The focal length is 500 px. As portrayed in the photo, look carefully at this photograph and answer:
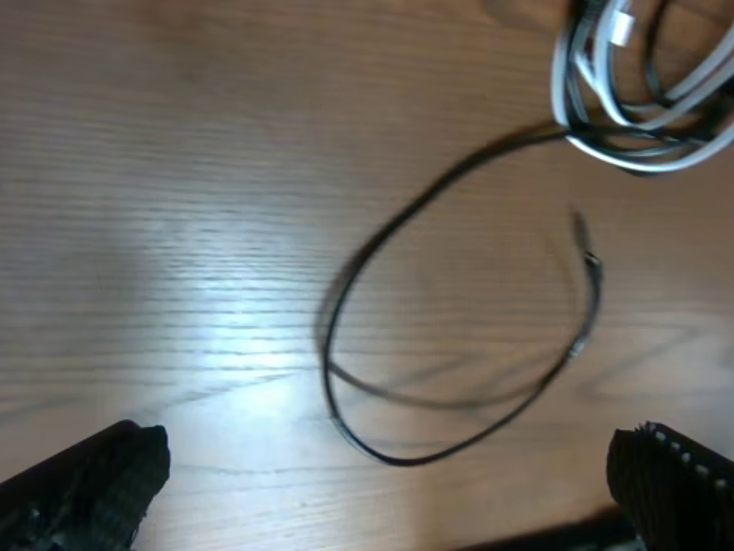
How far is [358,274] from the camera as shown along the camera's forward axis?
256 mm

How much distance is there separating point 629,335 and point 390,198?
21.5cm

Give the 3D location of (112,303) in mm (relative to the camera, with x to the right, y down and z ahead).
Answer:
(-113, 13, 227)

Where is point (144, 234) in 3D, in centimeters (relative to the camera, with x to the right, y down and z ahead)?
(-9.5, -1.7, 21.7)

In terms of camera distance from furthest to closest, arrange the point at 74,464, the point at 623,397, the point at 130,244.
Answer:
the point at 623,397 → the point at 130,244 → the point at 74,464

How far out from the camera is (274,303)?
9.82 inches

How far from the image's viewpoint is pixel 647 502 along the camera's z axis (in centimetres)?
8.7

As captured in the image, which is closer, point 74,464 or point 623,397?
point 74,464

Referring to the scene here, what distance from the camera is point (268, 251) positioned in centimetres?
23.6

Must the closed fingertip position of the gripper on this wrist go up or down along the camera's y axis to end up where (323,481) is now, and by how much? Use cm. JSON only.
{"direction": "down", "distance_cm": 9.7}

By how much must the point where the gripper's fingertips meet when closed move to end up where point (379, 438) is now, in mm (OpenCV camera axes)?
(5, 69, 220)

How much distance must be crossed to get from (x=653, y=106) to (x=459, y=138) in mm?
115

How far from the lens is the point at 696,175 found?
291 mm

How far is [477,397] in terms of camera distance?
12.76 inches

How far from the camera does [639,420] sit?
0.393 metres

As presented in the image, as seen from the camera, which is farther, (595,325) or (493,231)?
(595,325)

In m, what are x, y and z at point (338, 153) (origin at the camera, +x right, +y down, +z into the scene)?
(-0.012, -0.055, 0.224)

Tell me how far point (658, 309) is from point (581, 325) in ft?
0.213

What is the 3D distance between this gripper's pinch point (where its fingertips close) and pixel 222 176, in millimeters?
156

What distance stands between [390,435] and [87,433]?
0.168 meters

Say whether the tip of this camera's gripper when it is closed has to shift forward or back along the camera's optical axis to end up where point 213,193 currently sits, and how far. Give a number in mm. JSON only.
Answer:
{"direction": "forward", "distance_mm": 122}

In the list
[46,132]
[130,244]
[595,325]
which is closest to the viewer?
[46,132]

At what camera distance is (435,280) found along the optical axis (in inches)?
10.67

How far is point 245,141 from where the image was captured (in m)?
0.211

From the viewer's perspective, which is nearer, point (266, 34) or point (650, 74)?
point (266, 34)

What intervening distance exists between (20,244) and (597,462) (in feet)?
1.380

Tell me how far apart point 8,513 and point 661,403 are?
441mm
